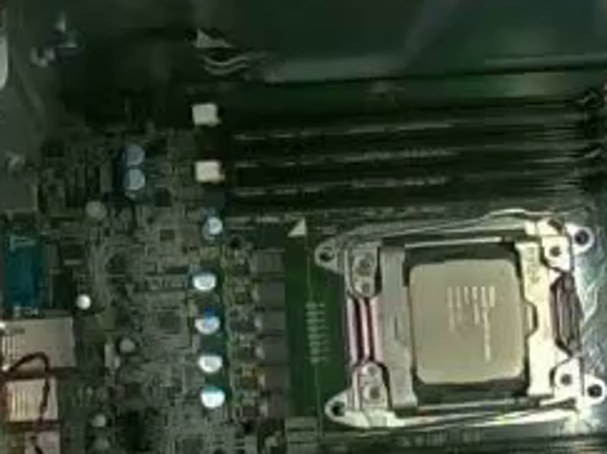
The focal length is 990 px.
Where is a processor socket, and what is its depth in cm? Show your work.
Position in the image: (463, 320)
Endpoints: (345, 328), (579, 313)
Span in pixels = √((579 - 345)² + (328 - 313)²) = 234 px
Physical span ≈ 8.5 cm
Depth = focal length · physical span / span in pixels = 990 · 8.5 / 234 = 36.0 cm
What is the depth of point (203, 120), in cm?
34.3
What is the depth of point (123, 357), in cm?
35.6
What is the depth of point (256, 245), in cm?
35.9
